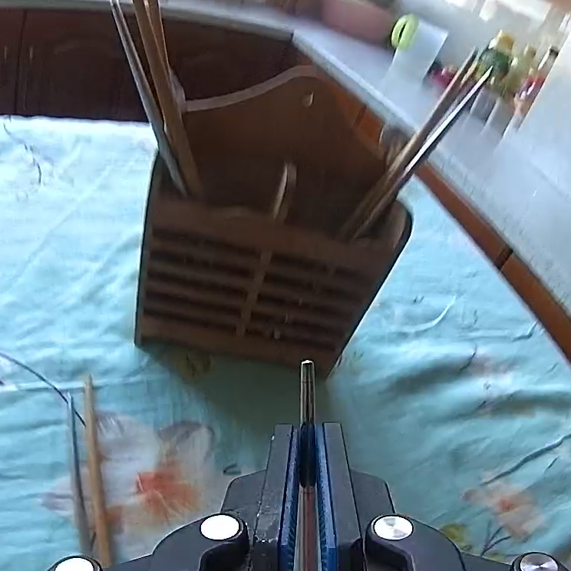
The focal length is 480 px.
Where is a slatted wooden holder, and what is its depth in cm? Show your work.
Position in the image: (232, 282)
Edges: (149, 194), (408, 234)
Span in pixels = sqrt((408 - 149)**2 + (234 - 194)**2) = 262 px
Physical span ~ 14.2 cm
Depth = focal length * physical span / span in pixels = 480 * 14.2 / 262 = 26.0 cm
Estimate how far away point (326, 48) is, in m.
1.03
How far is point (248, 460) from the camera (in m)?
0.27
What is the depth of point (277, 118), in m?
0.26
